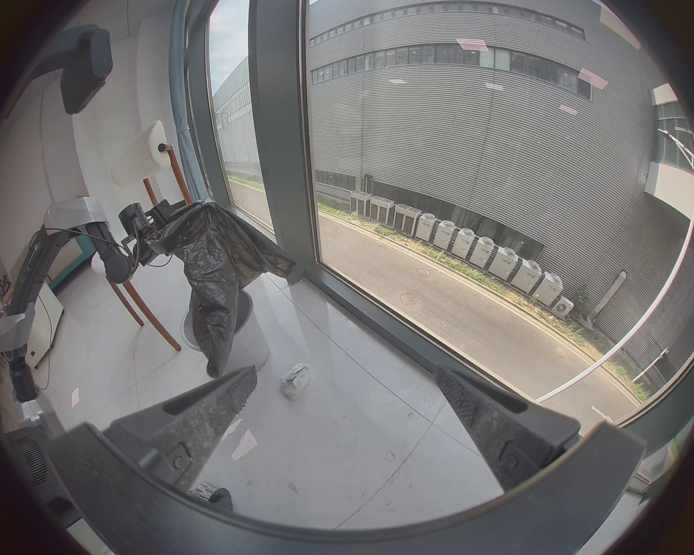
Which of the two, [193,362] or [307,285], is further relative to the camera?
[307,285]

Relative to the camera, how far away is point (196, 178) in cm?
175.8

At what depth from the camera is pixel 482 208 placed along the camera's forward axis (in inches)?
14.04

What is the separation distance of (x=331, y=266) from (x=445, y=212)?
55.7 centimetres

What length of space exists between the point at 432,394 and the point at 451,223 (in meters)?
0.515

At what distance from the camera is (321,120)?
508mm

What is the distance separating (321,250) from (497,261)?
2.299 ft

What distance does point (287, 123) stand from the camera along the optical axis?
0.491 meters

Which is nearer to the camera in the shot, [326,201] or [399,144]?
[399,144]

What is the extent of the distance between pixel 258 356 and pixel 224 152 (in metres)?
1.765

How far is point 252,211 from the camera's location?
1350 mm

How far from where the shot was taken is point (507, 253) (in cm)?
36.1

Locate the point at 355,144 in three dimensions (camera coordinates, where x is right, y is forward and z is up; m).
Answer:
(0.030, 0.487, 0.401)

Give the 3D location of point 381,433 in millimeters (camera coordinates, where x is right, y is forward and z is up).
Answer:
(102, 430, -439)

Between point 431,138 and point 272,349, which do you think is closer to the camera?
point 431,138

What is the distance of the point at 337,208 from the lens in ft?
2.200

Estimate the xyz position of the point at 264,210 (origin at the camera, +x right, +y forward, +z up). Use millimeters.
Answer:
(-548, 1169, 459)

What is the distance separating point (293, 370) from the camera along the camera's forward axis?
1.671 feet

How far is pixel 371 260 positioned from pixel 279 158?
0.481 meters

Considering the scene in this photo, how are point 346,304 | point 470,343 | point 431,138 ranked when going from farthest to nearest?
1. point 346,304
2. point 470,343
3. point 431,138

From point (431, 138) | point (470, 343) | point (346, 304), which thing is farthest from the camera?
point (346, 304)

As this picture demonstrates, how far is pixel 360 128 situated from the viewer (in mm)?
450

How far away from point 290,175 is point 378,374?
2.451 feet
